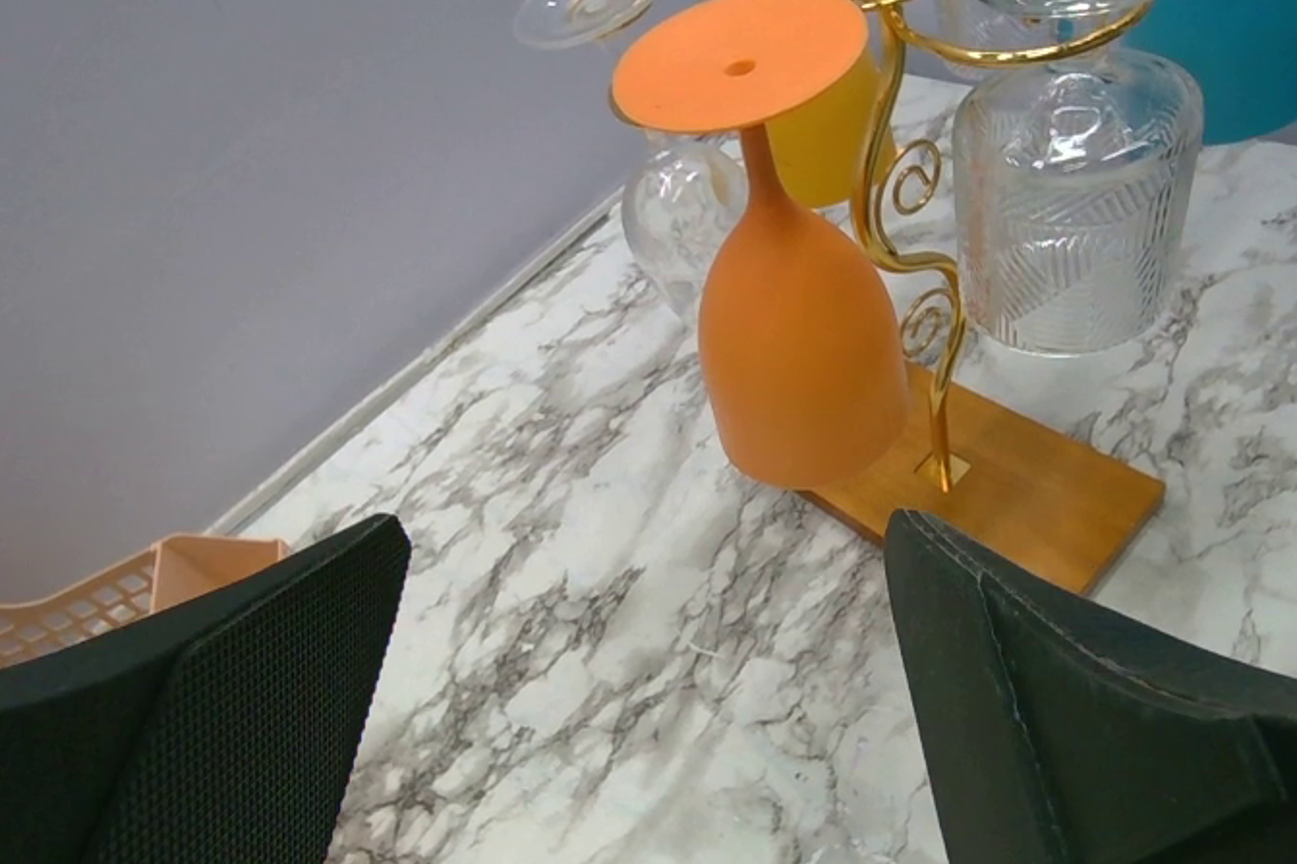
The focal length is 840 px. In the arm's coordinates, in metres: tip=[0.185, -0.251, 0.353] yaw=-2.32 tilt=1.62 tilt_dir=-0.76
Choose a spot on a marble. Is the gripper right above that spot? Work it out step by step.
Marble: pixel (638, 718)
Spot straight below the gripper: below the image
Error right in the image ~ -0.120 m
Error up in the image ~ 0.122 m
Image right, in the arm's axes = (cos(yaw), sin(yaw)) = (cos(-2.32), sin(-2.32)) = (-0.681, -0.732)
Image up, in the arm's axes = (-sin(yaw), cos(yaw)) = (0.732, -0.681)
Move = error right * image right + error up * image up = -0.120 * (-0.681, -0.732) + 0.122 * (0.732, -0.681) = (0.171, 0.005) m
New position = tip + move = (0.185, -0.251) + (0.171, 0.005) = (0.356, -0.246) m
Length of the move = sqrt(0.171**2 + 0.005**2) = 0.171 m
Lined up (within 0.02 m)? 0.171 >= 0.02, so no
